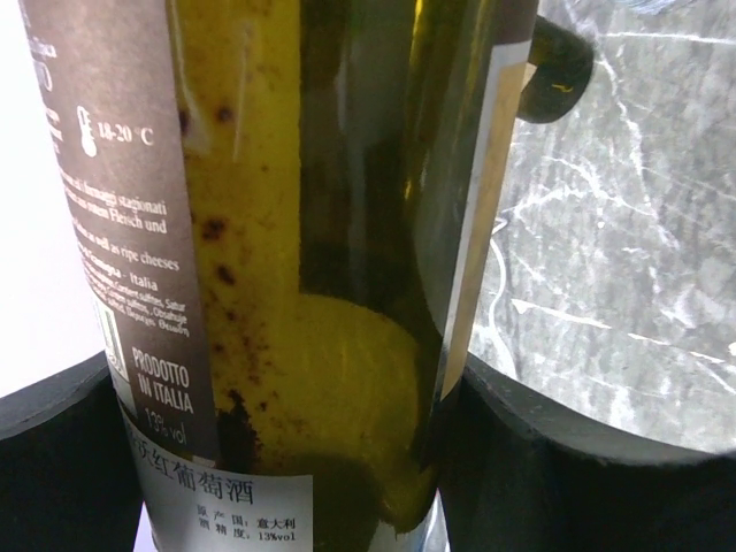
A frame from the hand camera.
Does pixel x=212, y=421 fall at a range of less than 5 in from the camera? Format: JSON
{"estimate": true}

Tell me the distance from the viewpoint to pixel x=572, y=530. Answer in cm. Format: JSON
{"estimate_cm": 6.9}

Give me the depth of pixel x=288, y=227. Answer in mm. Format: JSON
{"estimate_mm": 62}

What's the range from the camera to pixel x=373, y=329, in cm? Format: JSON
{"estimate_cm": 7.3}

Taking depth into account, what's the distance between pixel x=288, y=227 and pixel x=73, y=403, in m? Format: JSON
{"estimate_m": 0.053}

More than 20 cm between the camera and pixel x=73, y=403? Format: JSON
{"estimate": false}

